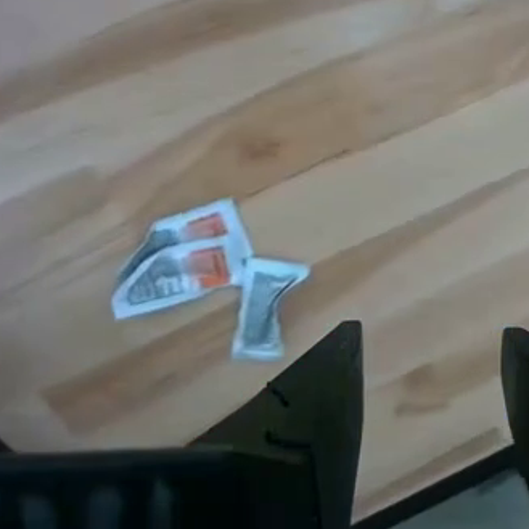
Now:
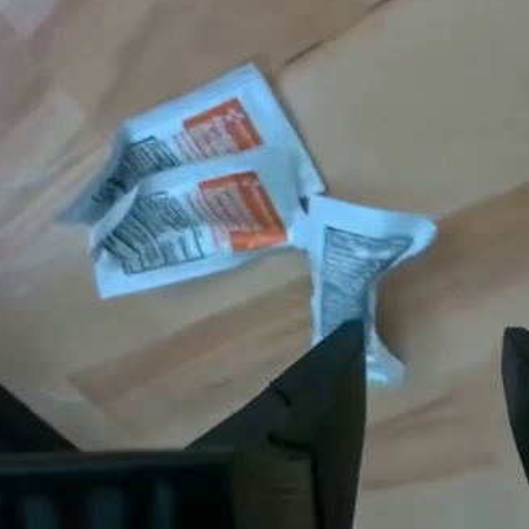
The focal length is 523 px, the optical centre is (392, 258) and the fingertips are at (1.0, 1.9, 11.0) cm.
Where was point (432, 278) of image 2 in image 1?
[305, 294]
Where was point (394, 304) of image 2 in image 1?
[285, 311]
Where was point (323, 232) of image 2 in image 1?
[254, 274]
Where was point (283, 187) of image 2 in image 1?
[234, 253]
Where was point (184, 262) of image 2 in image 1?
[168, 296]
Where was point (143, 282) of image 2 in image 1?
[143, 308]
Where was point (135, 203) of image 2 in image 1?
[153, 262]
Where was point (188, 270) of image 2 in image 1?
[176, 299]
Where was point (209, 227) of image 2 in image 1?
[188, 276]
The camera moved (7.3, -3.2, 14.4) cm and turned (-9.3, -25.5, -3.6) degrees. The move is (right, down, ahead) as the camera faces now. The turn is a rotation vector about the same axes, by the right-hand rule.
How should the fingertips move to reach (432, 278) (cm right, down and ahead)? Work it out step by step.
Same point in image 1: (305, 294)
Lens distortion: small
Without the rotation = (305, 294) rotated by (9.3, 25.5, 3.6) degrees = (544, 209)
Parallax in x = 544 - 432 = 112 px
Pixels from centre = 544 - 392 = 152 px
Depth = (focal length × move right - pixels from centre × move ahead) / parallax = (523 × 7.3 - 152 × 14.4) / 112 = (3817.9 - 2188.8) / 112 = 1629.1 / 112 = 14.5 cm
Right of the camera = (x - centre x) × depth / focal length = (432 - 392) × 14.5 / 523 = 1.1 cm
Down from the camera = (y - centre y) × depth / focal length = (278 - 258) × 14.5 / 523 = 0.6 cm
Offset = (right, down, depth) - fingertips = (1.1, 0.6, 14.5) - (1.0, 1.9, 11.0) = (0.1, -1.3, 3.5) cm
Would closing now pinch that exact spot? no
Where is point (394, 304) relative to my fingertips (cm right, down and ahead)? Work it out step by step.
Same point in image 1: (285, 311)
Lens distortion: small
Without the rotation = (285, 311) rotated by (9.3, 25.5, 3.6) degrees = (522, 225)
Parallax in x = 522 - 394 = 128 px
Pixels from centre = 522 - 392 = 130 px
Depth = (focal length × move right - pixels from centre × move ahead) / parallax = (523 × 7.3 - 130 × 14.4) / 128 = (3817.9 - 1872) / 128 = 1945.9 / 128 = 15.2 cm
Right of the camera = (x - centre x) × depth / focal length = (394 - 392) × 15.2 / 523 = 0.1 cm
Down from the camera = (y - centre y) × depth / focal length = (304 - 258) × 15.2 / 523 = 1.3 cm
Offset = (right, down, depth) - fingertips = (0.1, 1.3, 15.2) - (1.0, 1.9, 11.0) = (-0.9, -0.6, 4.2) cm
Would closing now pinch that exact spot? no
